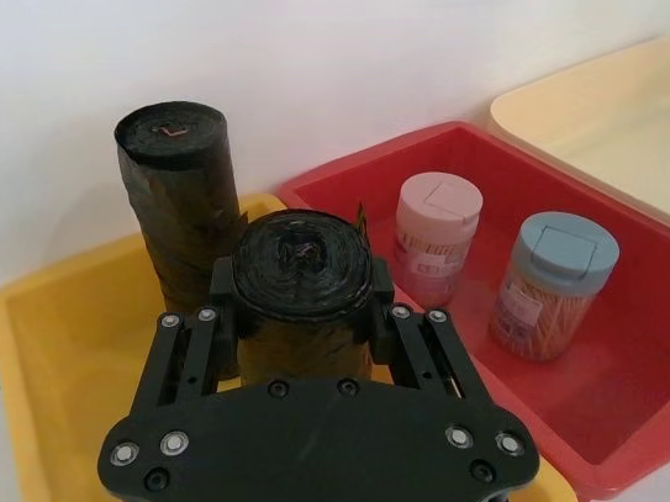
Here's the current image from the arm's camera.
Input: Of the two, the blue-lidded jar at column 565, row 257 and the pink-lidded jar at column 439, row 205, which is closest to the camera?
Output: The blue-lidded jar is nearer.
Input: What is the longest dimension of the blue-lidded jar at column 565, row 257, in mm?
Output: Somewhere around 92 millimeters.
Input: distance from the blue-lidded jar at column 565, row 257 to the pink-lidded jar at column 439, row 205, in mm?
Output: Estimated: 75 millimeters.
